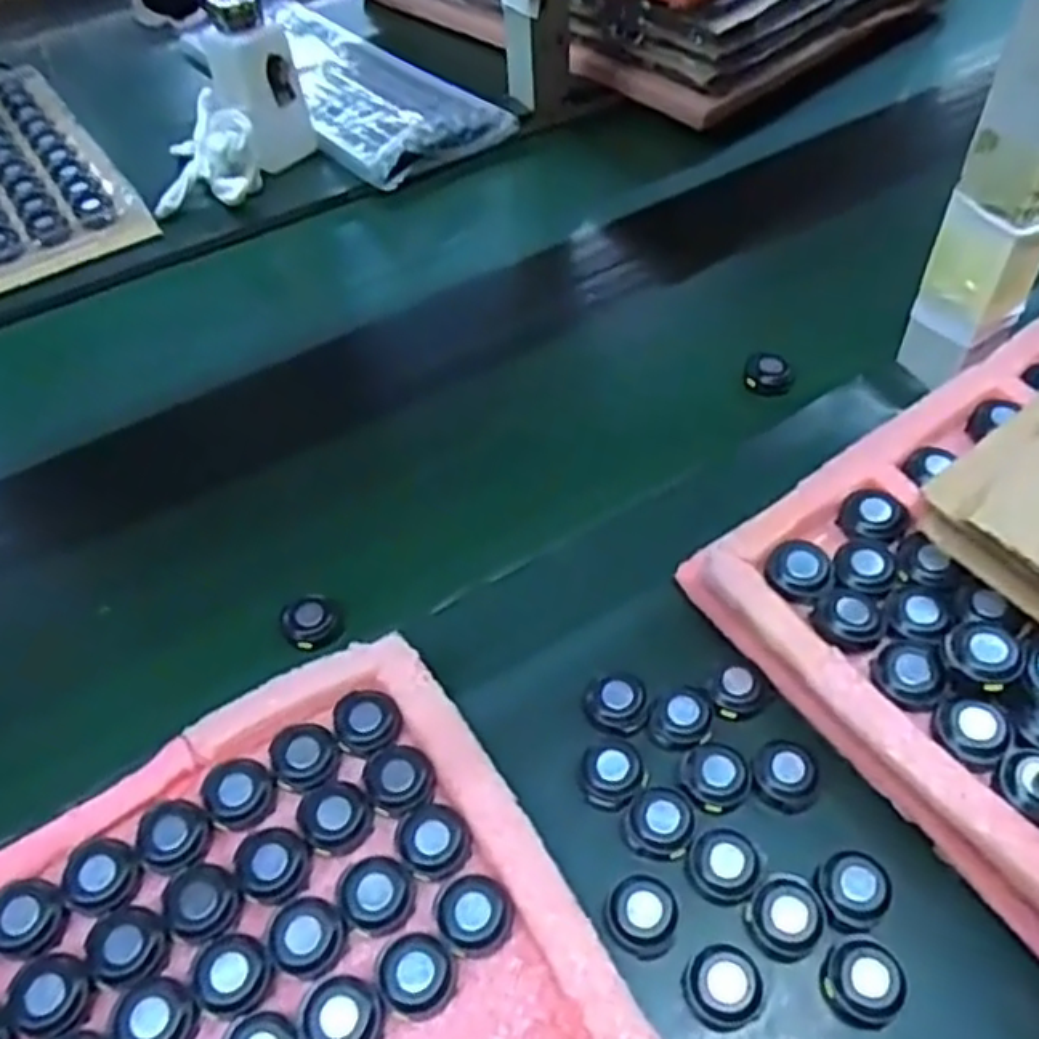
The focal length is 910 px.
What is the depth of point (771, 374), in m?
0.566
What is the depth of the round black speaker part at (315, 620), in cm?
46.9
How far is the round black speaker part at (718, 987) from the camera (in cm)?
35.1
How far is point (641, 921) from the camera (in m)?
0.363
